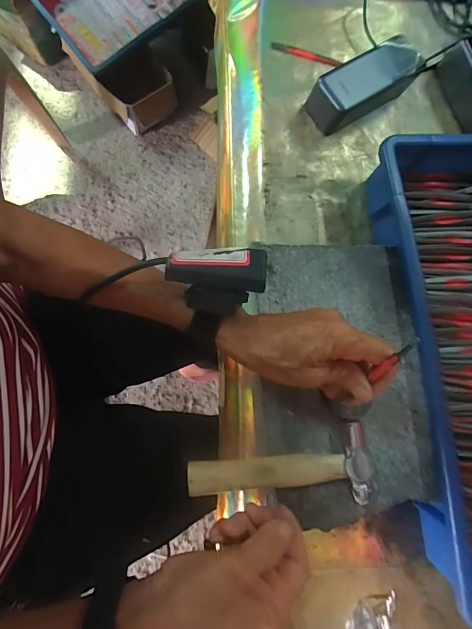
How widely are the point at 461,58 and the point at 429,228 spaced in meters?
0.22

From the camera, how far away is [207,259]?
24.3 cm

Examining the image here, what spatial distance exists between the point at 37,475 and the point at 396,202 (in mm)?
417

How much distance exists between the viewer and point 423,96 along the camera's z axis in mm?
445

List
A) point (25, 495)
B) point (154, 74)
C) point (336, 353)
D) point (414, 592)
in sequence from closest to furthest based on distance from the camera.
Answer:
point (336, 353), point (25, 495), point (414, 592), point (154, 74)

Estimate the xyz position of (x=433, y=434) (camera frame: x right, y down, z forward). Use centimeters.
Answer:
(17.2, 10.0, 35.7)

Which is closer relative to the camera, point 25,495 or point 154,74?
point 25,495

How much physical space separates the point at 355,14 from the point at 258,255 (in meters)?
0.42

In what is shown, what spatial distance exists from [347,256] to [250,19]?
1.148ft

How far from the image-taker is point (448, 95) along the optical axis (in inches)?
17.61

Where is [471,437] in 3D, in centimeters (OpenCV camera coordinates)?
(22.1, 11.1, 38.8)

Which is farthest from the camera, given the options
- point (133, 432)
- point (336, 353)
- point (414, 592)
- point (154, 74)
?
point (154, 74)

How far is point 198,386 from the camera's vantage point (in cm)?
92.2

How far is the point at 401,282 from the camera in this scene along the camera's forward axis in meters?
0.37

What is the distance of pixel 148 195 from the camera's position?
92.3 cm

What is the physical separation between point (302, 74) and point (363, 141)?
0.377 feet

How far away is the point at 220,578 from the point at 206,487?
6.5 centimetres

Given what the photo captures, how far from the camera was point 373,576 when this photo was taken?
39.7 cm

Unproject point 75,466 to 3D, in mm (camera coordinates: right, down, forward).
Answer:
(-196, 177, 447)

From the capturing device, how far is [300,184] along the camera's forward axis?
41.9cm

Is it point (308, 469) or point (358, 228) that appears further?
point (358, 228)

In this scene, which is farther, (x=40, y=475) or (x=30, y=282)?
(x=40, y=475)

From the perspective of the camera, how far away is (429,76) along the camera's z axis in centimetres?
45.3
